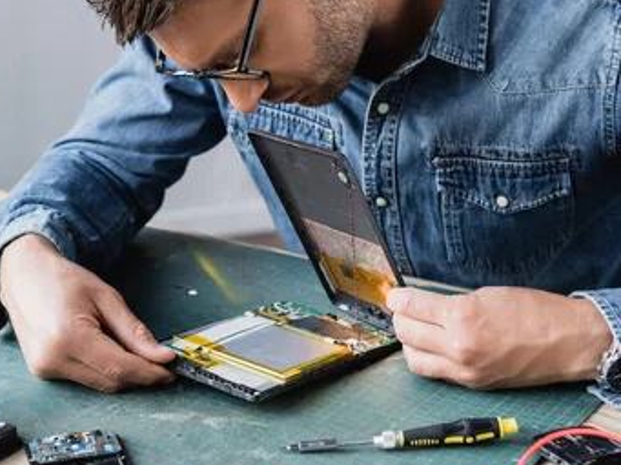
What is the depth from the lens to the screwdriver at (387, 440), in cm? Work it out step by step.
Opposite edges: (285, 446), (518, 428)
Real size parallel to the image plane ≈ 21.8 cm
Size in the image = √((518 - 285)² + (446 - 428)²) = 234 px
Focal length ≈ 1150 px
Depth = focal length · real size / size in the image = 1150 · 21.8 / 234 = 107.1 cm
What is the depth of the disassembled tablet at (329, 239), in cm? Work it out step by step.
Opposite edges: (263, 132), (263, 402)
Real size parallel to the image plane ≈ 30.0 cm
Size in the image = 402 - 132 = 270 px
Depth = focal length · real size / size in the image = 1150 · 30.0 / 270 = 127.8 cm
